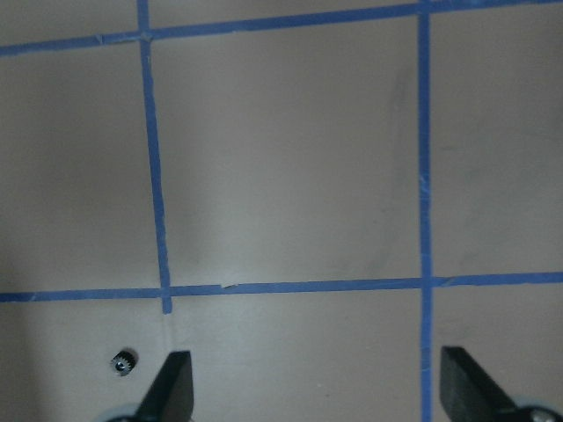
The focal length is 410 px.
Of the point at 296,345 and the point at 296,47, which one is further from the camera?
the point at 296,345

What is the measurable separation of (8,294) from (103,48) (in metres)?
0.26

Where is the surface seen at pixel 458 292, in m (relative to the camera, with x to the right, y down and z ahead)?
(0.159, 0.074, 0.371)

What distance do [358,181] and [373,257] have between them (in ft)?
0.23

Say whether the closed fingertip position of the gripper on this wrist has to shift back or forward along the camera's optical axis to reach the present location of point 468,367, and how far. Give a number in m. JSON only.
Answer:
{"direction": "back", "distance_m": 0.034}

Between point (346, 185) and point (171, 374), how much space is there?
26.8cm

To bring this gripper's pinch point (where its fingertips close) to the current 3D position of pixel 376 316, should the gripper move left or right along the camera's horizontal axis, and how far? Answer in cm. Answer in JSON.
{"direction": "right", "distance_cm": 7.4}

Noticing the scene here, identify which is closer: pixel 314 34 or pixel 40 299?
pixel 314 34

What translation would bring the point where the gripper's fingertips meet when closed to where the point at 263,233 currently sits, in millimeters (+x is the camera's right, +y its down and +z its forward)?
(-30, -37, 220)

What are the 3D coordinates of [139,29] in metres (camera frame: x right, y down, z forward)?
(-0.129, -0.162, 0.365)

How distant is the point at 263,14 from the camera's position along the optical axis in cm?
35.5

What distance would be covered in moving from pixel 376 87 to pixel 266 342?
0.26m

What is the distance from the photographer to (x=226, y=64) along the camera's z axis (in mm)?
363

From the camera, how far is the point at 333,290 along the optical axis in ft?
1.25

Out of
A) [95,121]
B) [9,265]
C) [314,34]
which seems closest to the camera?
[314,34]

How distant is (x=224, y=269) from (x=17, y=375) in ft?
0.83

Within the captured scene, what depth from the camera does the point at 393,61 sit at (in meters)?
0.35

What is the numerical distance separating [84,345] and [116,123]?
0.733ft

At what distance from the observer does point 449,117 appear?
1.155 feet

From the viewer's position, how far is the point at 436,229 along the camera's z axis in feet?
1.20

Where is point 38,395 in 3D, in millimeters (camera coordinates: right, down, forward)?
(-256, 192, 424)

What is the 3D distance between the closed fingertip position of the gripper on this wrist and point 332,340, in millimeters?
239

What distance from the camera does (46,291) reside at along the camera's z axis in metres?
0.41

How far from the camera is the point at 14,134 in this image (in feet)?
1.28

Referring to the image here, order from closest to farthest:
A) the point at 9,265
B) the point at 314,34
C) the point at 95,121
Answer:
the point at 314,34 → the point at 95,121 → the point at 9,265

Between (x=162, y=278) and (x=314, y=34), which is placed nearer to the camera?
(x=314, y=34)

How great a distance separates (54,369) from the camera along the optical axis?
16.46 inches
